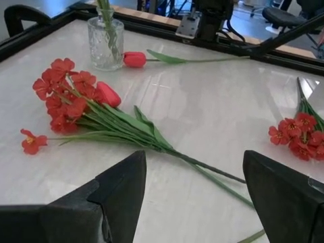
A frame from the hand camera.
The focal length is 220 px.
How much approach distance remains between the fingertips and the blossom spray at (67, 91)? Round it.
About 19 cm
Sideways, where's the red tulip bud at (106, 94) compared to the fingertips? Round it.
Left by 11 cm
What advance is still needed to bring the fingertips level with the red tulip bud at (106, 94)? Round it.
About 22 cm
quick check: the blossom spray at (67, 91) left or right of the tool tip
Left
